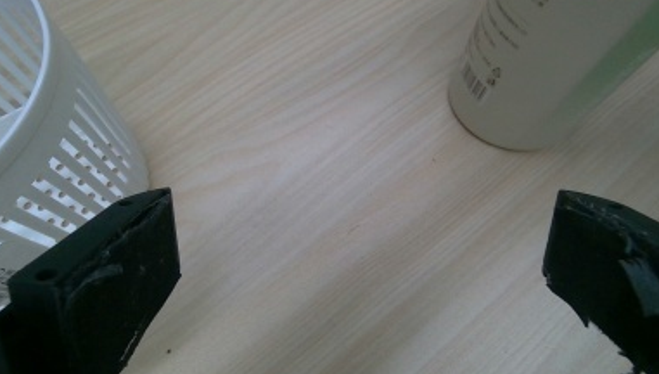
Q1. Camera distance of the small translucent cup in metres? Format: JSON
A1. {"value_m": null}

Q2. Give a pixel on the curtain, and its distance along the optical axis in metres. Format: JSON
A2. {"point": null, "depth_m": null}

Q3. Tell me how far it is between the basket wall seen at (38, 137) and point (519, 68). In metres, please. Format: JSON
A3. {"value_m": 0.200}

